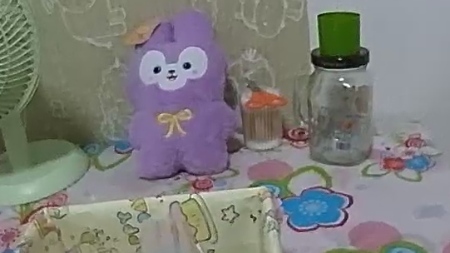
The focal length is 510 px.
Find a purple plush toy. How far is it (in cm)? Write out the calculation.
Position in the image: (183, 122)
Opposite edges: (129, 97), (223, 90)
Size in the image = √((223 - 129)² + (97 - 90)²) = 94 px
Actual size ≈ 12.4 cm
Depth = focal length × actual size / size in the image = 510 × 12.4 / 94 = 67.3 cm
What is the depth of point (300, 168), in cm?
64.3
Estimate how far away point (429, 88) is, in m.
0.764
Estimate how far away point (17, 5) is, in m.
0.474
